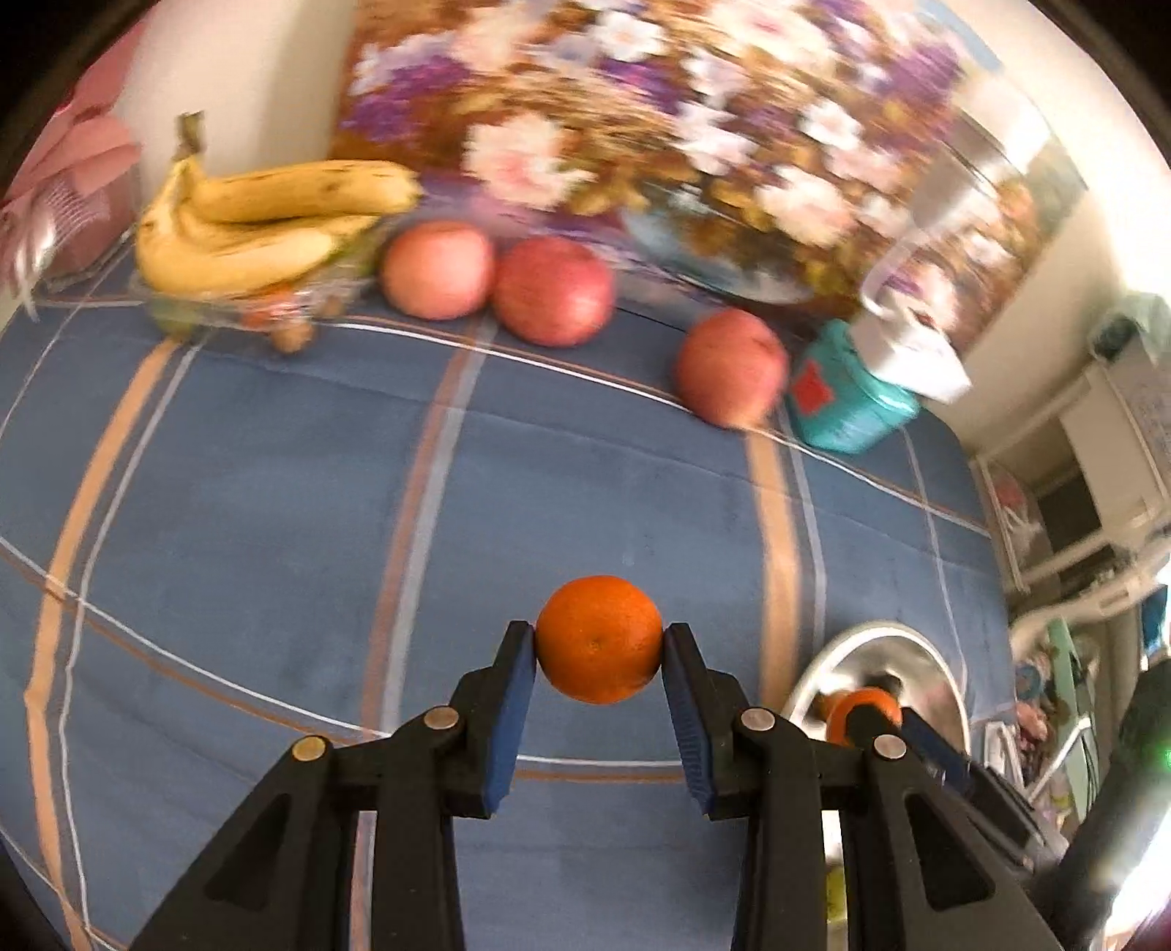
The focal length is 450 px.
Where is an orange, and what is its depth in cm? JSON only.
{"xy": [599, 638], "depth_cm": 11.1}
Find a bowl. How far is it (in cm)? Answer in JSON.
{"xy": [841, 650], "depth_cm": 21.8}
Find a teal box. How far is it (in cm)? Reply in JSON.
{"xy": [849, 399], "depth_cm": 28.4}
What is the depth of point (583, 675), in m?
0.111
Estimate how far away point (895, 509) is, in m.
0.340
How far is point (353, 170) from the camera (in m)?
0.168
